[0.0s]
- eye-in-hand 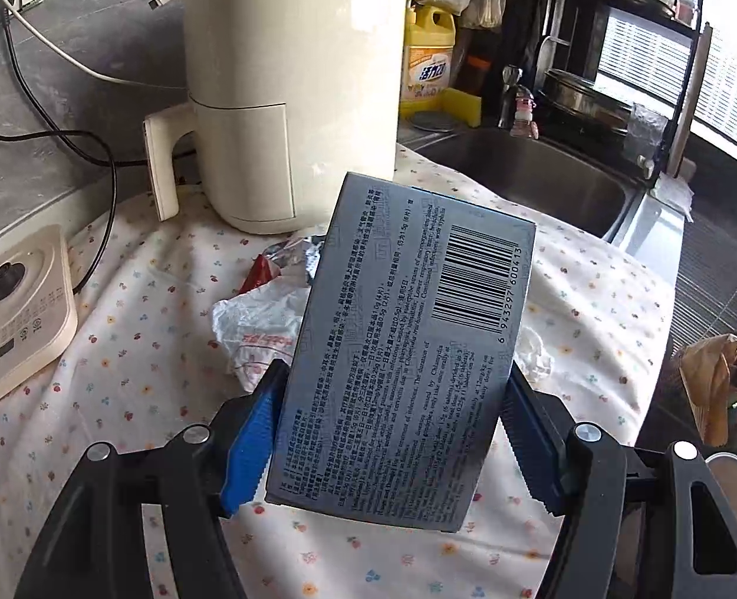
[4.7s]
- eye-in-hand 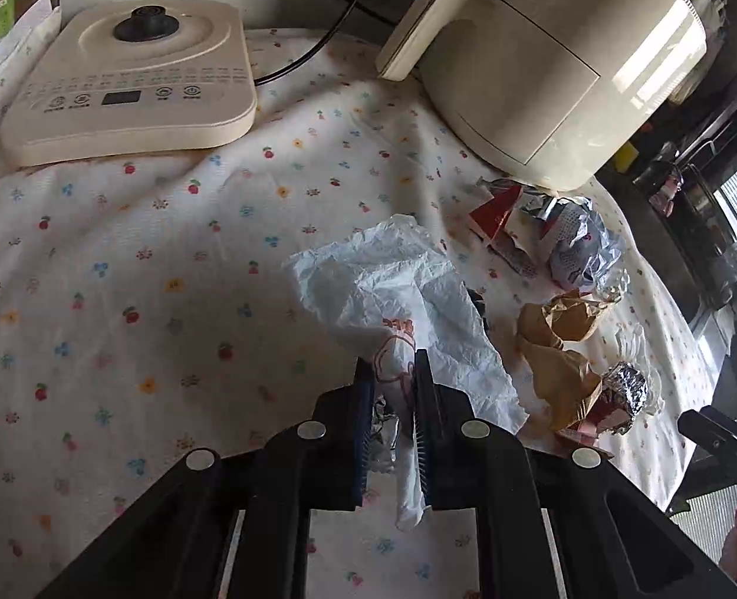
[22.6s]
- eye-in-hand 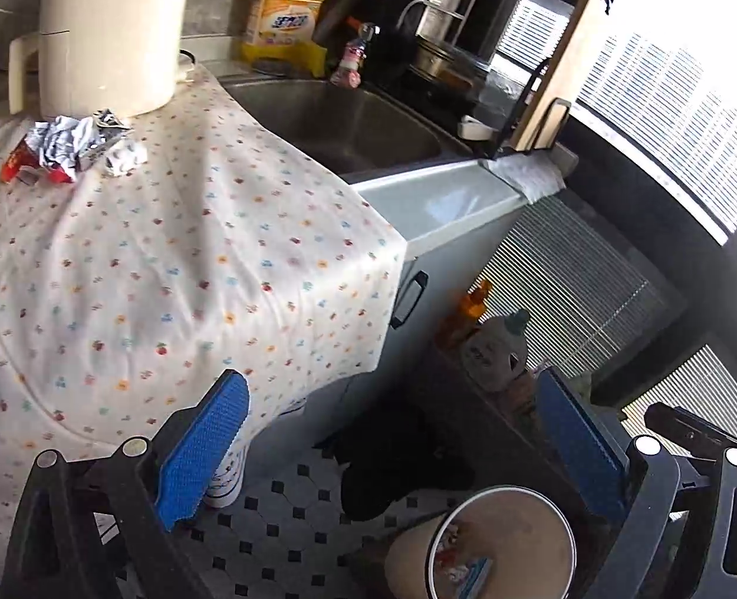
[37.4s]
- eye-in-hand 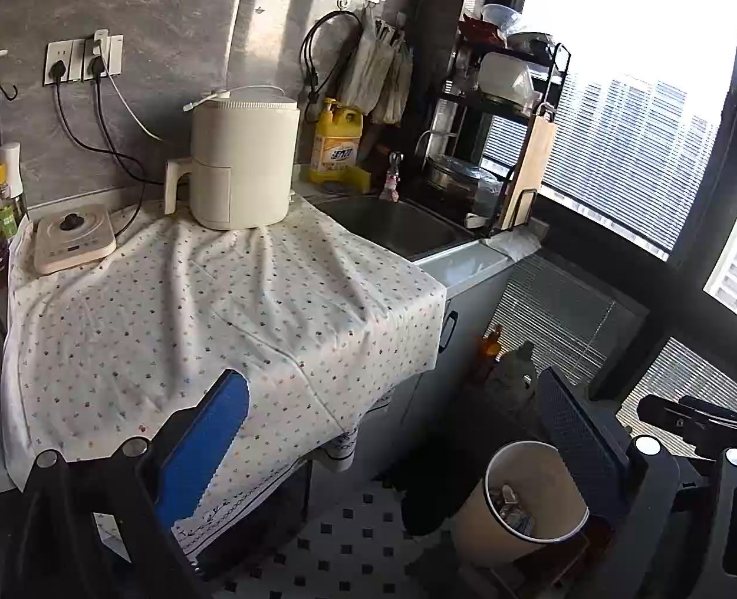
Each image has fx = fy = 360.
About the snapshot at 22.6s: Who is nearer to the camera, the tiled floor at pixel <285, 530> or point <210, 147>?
point <210, 147>
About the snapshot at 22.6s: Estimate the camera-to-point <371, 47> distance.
approx. 58cm
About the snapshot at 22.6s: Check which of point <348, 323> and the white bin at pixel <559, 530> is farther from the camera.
the white bin at pixel <559, 530>
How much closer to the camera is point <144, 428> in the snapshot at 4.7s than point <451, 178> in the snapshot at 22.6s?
35cm
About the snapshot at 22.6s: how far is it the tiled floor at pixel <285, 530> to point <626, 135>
approx. 132cm
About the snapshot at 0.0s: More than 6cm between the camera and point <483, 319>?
yes
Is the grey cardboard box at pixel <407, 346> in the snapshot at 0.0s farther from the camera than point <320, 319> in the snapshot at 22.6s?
no
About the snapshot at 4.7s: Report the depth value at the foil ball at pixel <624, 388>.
approx. 18cm
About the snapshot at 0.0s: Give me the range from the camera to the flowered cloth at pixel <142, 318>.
approx. 27cm
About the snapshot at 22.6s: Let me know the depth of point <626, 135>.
approx. 55cm
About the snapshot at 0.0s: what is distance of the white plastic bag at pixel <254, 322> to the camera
approx. 22cm
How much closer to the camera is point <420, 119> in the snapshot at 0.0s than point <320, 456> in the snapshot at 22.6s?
49cm
